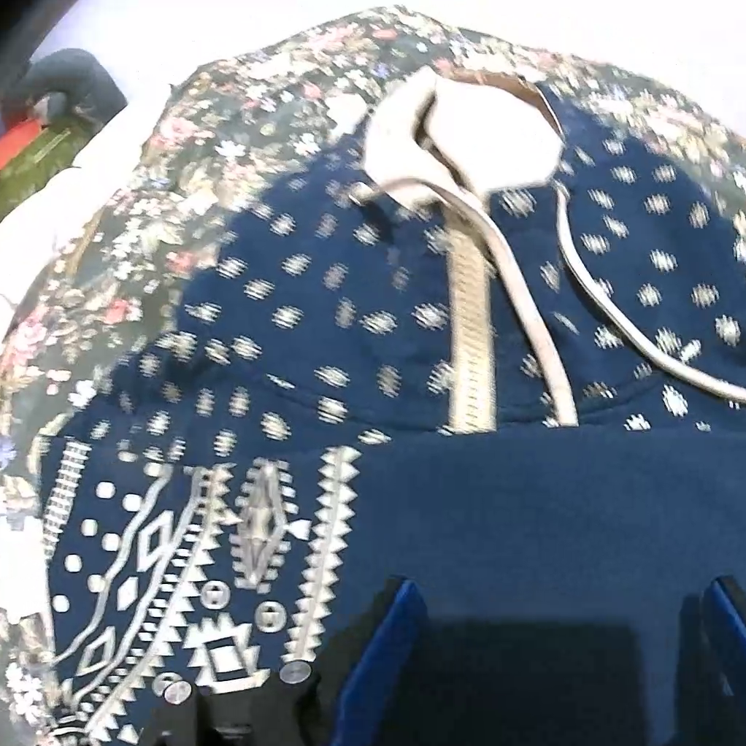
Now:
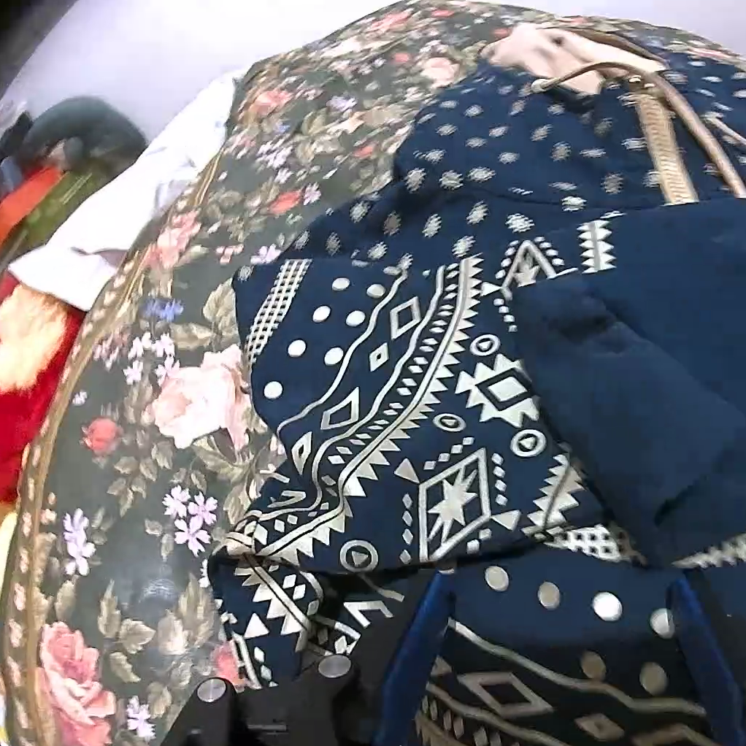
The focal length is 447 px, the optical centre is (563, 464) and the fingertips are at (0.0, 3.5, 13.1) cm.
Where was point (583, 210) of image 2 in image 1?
[340, 424]
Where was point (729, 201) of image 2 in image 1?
[516, 435]
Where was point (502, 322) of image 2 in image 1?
[232, 570]
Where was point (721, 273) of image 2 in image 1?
[460, 561]
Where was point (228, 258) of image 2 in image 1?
[57, 387]
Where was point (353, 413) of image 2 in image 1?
[106, 654]
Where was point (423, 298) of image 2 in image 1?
[176, 512]
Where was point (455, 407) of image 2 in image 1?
[180, 665]
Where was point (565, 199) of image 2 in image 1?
[323, 402]
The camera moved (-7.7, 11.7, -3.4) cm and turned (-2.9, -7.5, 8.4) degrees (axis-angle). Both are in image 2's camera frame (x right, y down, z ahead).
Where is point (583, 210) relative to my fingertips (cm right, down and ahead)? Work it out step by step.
Same point in image 1: (340, 424)
Lens distortion: too large to triangulate
Estimated depth ≈ 20.2 cm
Right of the camera ≈ 1.0 cm
Down from the camera ≈ -12.9 cm
Offset = (right, down, depth) - fingertips = (1.0, -12.9, 20.2) - (0.0, 3.5, 13.1) = (1.0, -16.4, 7.1) cm
Between the fingers? no
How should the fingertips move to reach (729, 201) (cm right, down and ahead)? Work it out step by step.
Same point in image 1: (516, 435)
Lens distortion: too large to triangulate
Estimated depth ≈ 19.2 cm
Right of the camera ≈ 8.7 cm
Down from the camera ≈ -13.7 cm
Offset = (right, down, depth) - fingertips = (8.7, -13.7, 19.2) - (0.0, 3.5, 13.1) = (8.7, -17.2, 6.1) cm
Between the fingers? no
